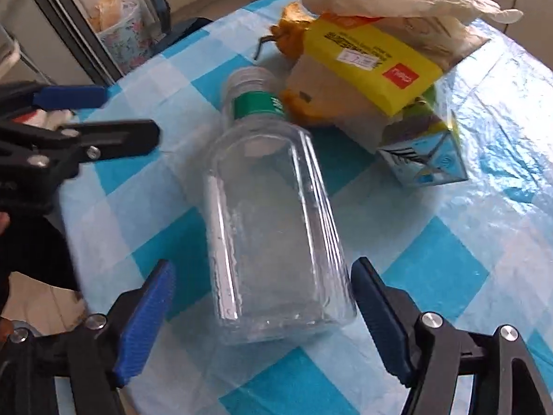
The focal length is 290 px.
Can I get the width of the bottle, in millimetres? Answer in JSON.
Answer: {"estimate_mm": 53}
Tell me how far into the scene the checked worktop sits, measured from the camera. (Unit: millimetres) Answer in JSON.
Answer: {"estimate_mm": 135}
Let me know the depth of the bottle. (Unit: millimetres) Answer in JSON.
Answer: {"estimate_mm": 116}
